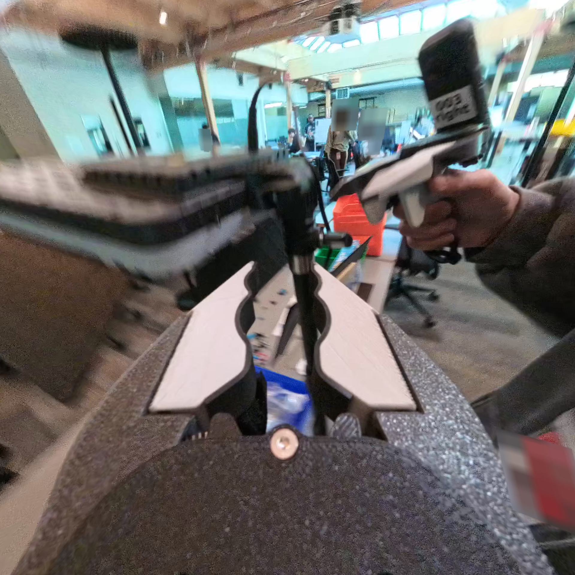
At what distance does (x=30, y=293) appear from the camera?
5.819ft

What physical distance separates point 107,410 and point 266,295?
3.878 ft

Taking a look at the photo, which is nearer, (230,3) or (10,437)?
(10,437)

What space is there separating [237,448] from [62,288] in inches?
99.36

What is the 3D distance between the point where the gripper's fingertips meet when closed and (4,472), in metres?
1.315

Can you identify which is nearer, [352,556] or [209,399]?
[352,556]

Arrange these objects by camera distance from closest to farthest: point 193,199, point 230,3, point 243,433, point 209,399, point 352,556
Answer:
point 352,556 → point 209,399 → point 193,199 → point 243,433 → point 230,3

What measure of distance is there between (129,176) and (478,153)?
268 millimetres

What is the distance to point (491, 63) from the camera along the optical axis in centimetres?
457.4

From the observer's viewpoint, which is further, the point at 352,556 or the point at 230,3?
the point at 230,3

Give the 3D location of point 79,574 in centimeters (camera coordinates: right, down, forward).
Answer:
(-3.1, 4.3, 3.6)

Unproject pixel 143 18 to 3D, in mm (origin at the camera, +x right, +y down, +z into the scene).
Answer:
(-2763, -5160, 4631)

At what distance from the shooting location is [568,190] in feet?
0.814

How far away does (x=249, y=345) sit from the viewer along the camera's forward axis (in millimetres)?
81

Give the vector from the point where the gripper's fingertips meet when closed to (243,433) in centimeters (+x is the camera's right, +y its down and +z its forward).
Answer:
(-7.9, 27.8, 28.4)

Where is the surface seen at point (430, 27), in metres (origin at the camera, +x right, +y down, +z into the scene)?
(2.710, -4.913, 4.562)

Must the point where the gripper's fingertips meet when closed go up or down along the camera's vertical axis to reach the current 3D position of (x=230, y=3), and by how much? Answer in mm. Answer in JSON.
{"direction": "up", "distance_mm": 5508}

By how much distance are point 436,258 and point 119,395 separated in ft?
1.085

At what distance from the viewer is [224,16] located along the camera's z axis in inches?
192.04

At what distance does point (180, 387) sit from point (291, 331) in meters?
0.560

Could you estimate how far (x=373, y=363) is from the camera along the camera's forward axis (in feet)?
0.244

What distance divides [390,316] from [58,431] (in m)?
2.404

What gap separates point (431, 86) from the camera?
235 mm

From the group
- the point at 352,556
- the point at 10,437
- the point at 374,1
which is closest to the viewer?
the point at 352,556

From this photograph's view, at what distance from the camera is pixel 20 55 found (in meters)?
4.622

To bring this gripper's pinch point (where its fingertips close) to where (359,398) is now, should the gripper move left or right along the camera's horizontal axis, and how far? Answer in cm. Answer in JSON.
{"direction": "right", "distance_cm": 1.9}

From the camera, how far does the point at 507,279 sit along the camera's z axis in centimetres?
30.3
